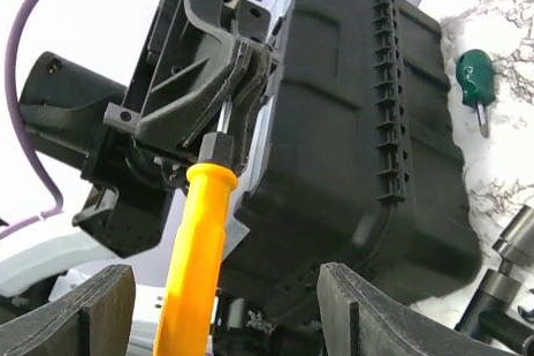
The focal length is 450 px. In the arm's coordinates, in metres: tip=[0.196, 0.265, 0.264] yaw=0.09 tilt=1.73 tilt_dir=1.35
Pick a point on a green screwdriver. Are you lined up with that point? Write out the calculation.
Green screwdriver: pixel (475, 74)
Where the gripper would land, going straight down: (226, 275)
Gap right in the picture ≈ 0.098 m
Gap up in the picture ≈ 0.334 m
Picture right, in the arm's axes = (cos(yaw), sin(yaw)) = (cos(0.09), sin(0.09)) = (0.996, 0.090)
Picture up, in the arm's axes = (-sin(yaw), cos(yaw)) = (-0.090, 0.996)
Move = gap right × picture right + gap up × picture up = 0.098 × (0.996, 0.090) + 0.334 × (-0.090, 0.996) = (0.068, 0.341) m
Goal = tip + move = (0.196, 0.265) + (0.068, 0.341) = (0.264, 0.606) m
Length of the move = √(0.068² + 0.341²) = 0.348 m
Lined up (within 0.02 m)? 0.348 ≥ 0.02, so no
